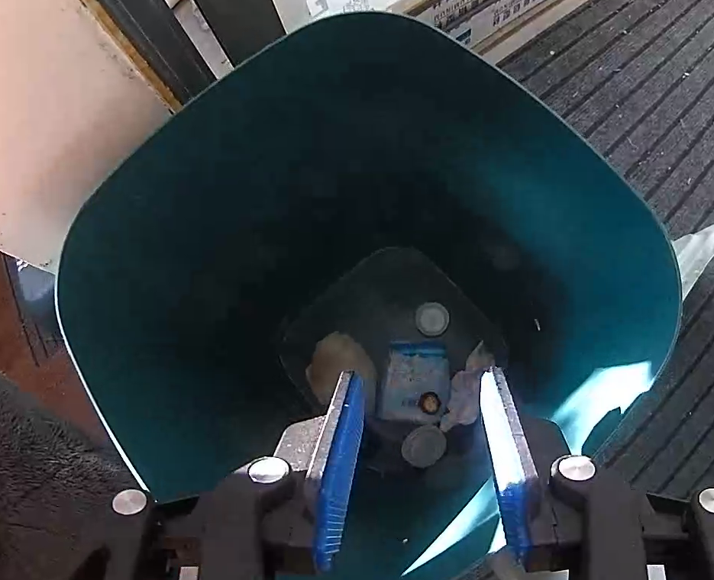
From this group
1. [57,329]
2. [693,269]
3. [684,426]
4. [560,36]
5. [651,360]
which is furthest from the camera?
[57,329]

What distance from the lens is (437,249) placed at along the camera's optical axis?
41.5 cm

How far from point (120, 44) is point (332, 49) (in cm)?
11.4

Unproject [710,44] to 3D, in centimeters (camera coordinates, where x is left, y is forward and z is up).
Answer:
(-48.9, 45.1, 34.5)

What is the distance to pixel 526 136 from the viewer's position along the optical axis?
19.2 centimetres

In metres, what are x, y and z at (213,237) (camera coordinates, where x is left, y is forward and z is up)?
(0.090, 0.281, 0.031)

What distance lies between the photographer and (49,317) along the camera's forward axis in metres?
0.60

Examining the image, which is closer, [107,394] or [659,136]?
[107,394]

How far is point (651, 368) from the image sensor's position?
0.14m

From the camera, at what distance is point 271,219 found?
0.31 meters

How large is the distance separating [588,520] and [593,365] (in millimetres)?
166

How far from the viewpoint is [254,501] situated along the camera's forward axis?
0.07m

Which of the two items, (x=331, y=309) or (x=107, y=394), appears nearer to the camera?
(x=107, y=394)

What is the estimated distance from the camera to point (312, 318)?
457 mm

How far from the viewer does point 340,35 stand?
20.8 cm

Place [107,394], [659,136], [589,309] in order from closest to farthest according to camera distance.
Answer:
[107,394] → [589,309] → [659,136]

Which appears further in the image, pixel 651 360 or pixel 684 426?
pixel 684 426

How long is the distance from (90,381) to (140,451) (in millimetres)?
36

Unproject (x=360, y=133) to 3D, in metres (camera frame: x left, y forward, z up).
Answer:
(-0.001, 0.277, 0.096)

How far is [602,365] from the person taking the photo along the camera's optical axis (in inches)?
7.78

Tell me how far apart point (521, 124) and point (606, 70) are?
414 millimetres

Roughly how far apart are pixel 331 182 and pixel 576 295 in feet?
0.58

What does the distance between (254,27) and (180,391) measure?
239 mm
